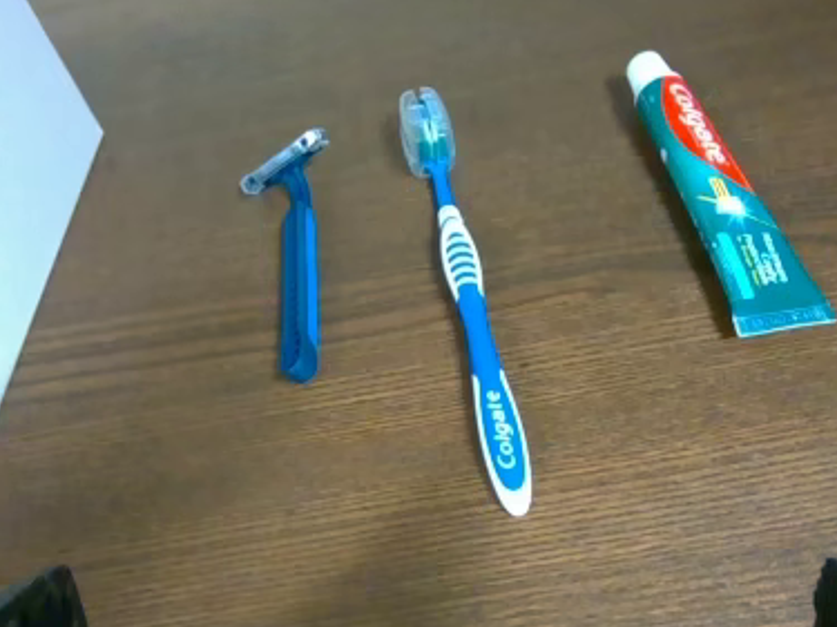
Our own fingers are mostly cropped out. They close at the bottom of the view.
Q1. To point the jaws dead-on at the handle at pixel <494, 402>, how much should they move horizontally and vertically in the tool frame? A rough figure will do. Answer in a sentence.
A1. To line the gripper up with the handle at pixel <494, 402> in its own frame, it should move 0.02 m right and 0.04 m down.

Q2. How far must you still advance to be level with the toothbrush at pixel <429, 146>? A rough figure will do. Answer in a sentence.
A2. The remaining forward travel before the fingers are even with the toothbrush at pixel <429, 146> is 0.24 m.

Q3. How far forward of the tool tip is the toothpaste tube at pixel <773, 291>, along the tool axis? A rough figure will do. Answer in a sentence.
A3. Counting only the direction the gripper points, the toothpaste tube at pixel <773, 291> is ahead of the jaw tips by 0.16 m.

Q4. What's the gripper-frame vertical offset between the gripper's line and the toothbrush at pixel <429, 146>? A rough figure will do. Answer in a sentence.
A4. From the hand camera's perspective, the toothbrush at pixel <429, 146> is offset from the gripper centerline by 0.02 m up.

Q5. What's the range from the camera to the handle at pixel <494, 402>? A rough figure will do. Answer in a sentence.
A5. The range from the camera to the handle at pixel <494, 402> is 0.23 m.

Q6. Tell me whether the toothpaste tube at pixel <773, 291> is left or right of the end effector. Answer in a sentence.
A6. The lateral correction needed for the toothpaste tube at pixel <773, 291> is to the right.

